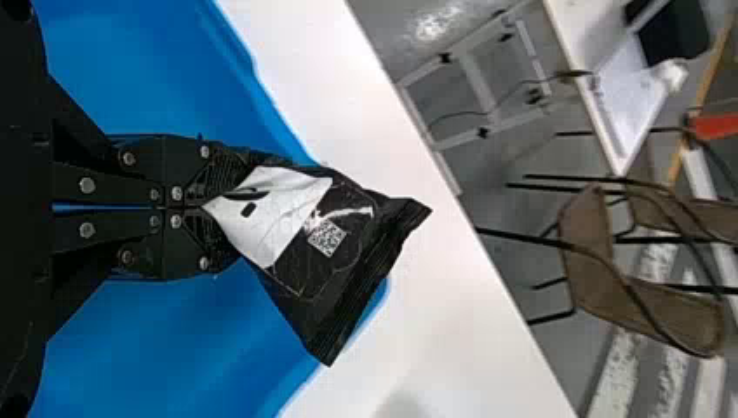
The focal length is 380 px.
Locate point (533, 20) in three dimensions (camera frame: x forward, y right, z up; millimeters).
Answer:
(2226, 976, 1119)

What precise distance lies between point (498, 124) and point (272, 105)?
106.1 centimetres

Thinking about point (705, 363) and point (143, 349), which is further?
point (705, 363)

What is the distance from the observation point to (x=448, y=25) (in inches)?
69.66

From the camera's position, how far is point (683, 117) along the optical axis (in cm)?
401.7

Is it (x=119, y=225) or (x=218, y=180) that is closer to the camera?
(x=119, y=225)

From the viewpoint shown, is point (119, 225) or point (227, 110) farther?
point (227, 110)

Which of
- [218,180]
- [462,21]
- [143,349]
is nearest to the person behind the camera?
[218,180]

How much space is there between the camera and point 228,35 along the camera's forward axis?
0.836 feet

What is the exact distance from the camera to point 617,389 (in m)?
2.364

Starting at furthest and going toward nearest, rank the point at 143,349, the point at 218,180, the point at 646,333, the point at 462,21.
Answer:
the point at 462,21
the point at 646,333
the point at 143,349
the point at 218,180

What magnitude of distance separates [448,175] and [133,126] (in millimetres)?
1382

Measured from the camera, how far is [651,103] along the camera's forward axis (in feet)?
3.708

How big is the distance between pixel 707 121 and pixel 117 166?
4.980 m

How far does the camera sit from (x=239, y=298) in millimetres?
307

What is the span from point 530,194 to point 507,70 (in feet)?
2.161

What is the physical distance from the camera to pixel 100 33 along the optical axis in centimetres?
27.2

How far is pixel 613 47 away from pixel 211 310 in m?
1.025

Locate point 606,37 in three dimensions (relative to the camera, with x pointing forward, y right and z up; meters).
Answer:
(1.003, 0.637, 0.458)

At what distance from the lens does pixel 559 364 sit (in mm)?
2000

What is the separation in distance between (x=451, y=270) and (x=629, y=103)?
0.894m

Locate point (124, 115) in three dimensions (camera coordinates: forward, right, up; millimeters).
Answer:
(277, -182, 68)

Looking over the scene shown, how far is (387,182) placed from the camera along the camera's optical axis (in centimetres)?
42.6
